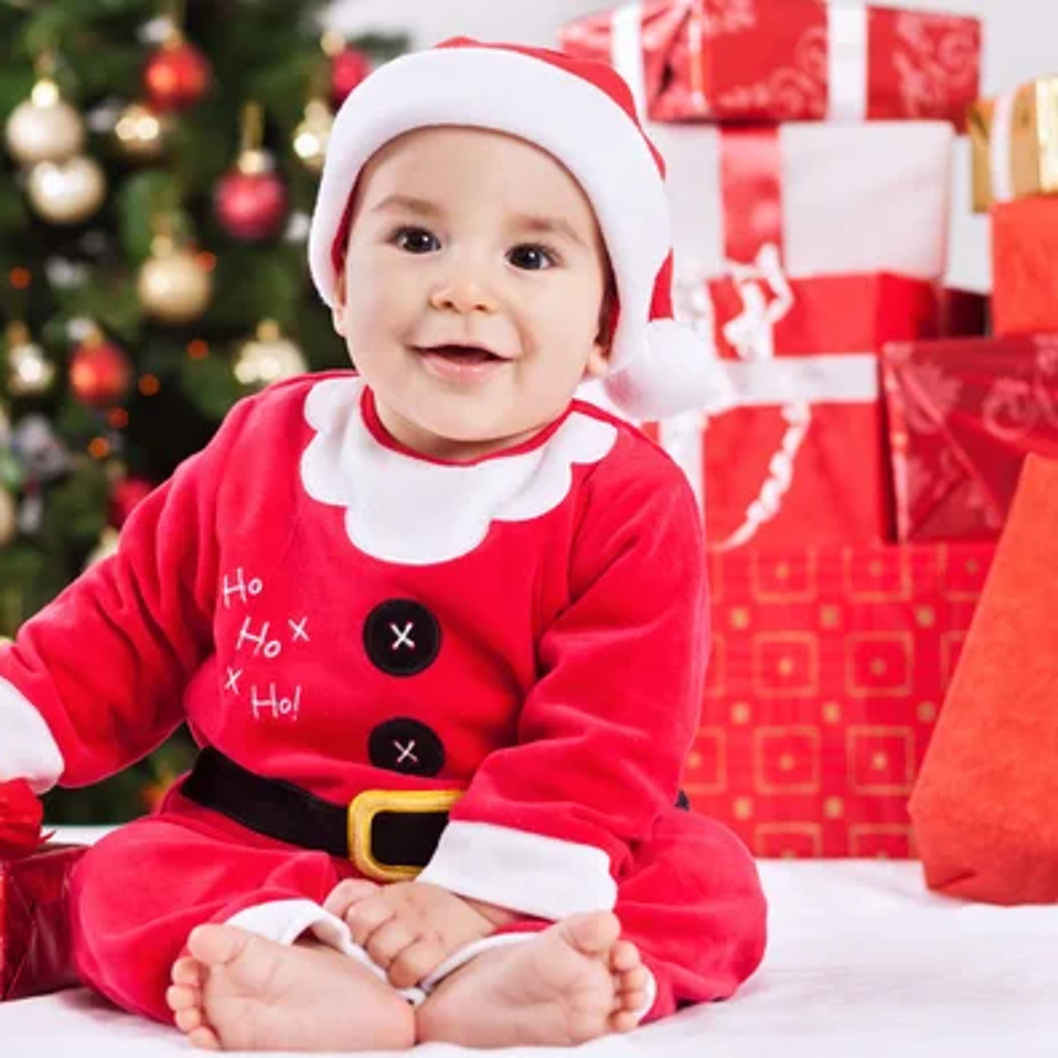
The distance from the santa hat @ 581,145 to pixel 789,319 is 2 ft.
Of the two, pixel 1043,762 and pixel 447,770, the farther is pixel 1043,762.
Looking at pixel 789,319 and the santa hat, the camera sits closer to the santa hat.
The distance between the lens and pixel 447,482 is 5 ft.
